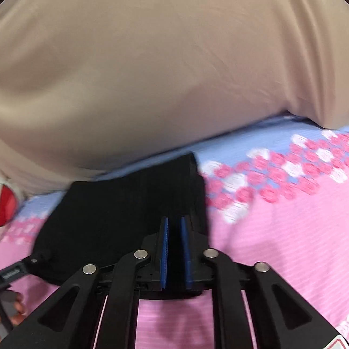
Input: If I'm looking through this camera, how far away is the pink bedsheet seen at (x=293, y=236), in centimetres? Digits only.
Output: 14.6
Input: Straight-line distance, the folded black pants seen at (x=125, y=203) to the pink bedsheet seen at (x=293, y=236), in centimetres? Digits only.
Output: 22.8
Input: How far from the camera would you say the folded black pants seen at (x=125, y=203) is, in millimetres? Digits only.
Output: 231
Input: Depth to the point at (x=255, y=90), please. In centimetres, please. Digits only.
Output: 23.4
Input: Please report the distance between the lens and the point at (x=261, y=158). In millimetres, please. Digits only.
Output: 263
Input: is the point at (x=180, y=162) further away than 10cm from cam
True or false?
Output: true
